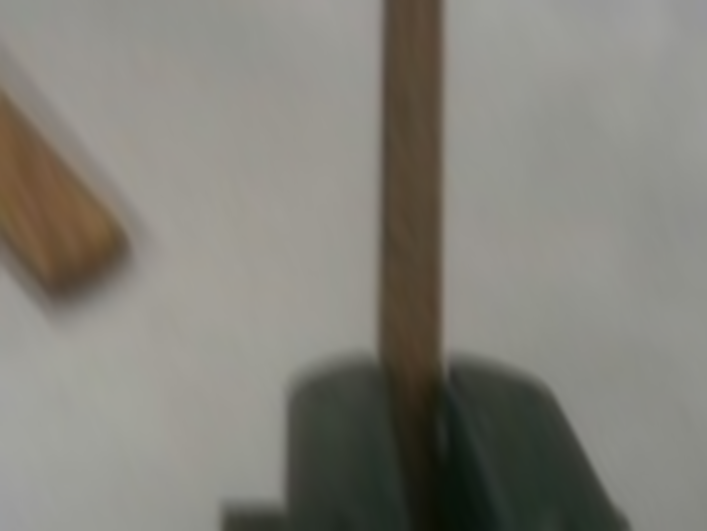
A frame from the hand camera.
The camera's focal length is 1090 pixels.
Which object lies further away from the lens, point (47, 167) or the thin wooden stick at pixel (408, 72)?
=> Point (47, 167)
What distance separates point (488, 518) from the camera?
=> Approx. 7.6cm
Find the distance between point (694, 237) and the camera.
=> Approx. 17.8cm
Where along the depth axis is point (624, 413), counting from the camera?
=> Approx. 16.7cm
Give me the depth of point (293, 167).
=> Approx. 18.7cm
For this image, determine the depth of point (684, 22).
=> Approx. 19.4cm
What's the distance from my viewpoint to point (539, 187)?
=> Approx. 18.3cm
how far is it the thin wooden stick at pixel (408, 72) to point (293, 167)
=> Approx. 9.7cm
